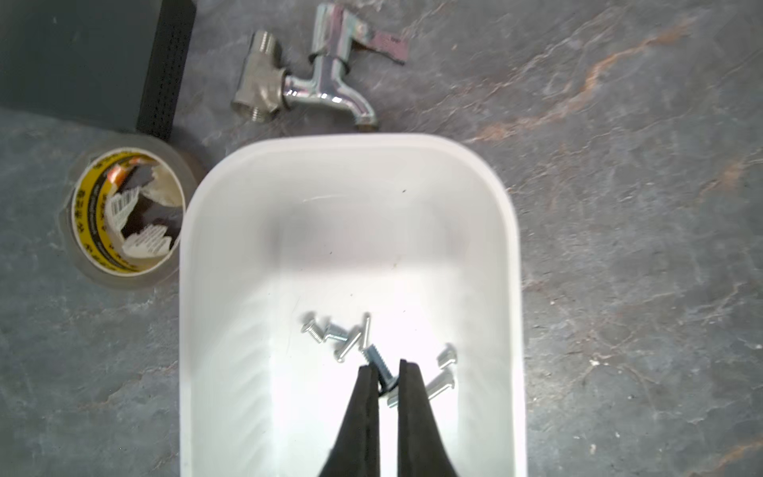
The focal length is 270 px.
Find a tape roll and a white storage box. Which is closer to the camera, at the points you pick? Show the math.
Tape roll: at (123, 210), depth: about 18.6 cm
White storage box: at (512, 256), depth: about 12.3 cm
Depths: 12.3 < 18.6
Answer: white storage box
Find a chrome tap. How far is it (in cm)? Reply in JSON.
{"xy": [325, 84], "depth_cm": 17.5}
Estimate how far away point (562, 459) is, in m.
0.182
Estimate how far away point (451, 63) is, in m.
0.192
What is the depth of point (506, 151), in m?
0.189
